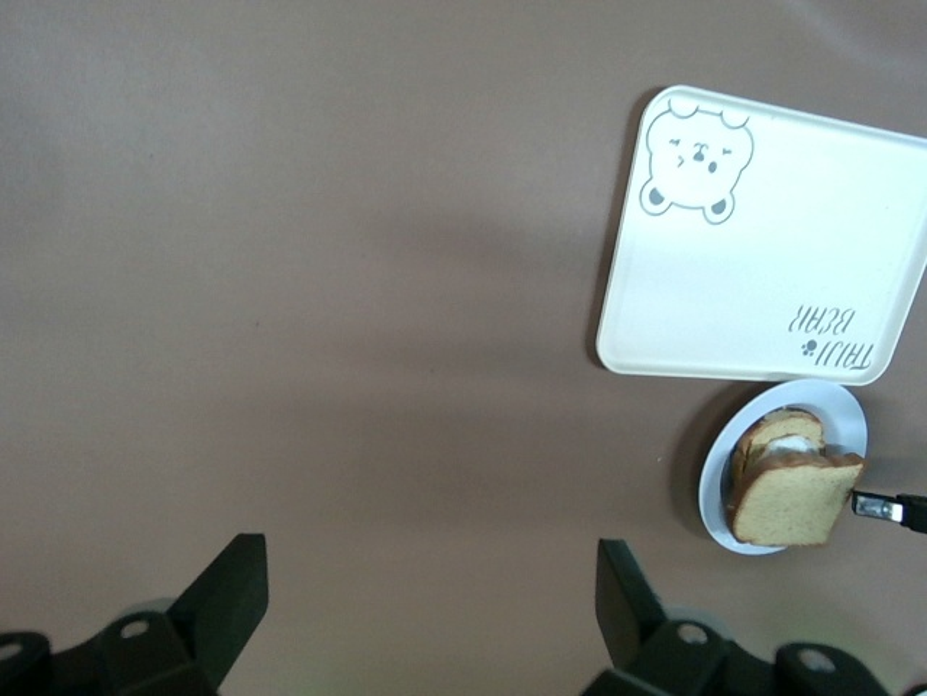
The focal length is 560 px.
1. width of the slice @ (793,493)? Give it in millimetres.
About 117 mm, judging by the image.
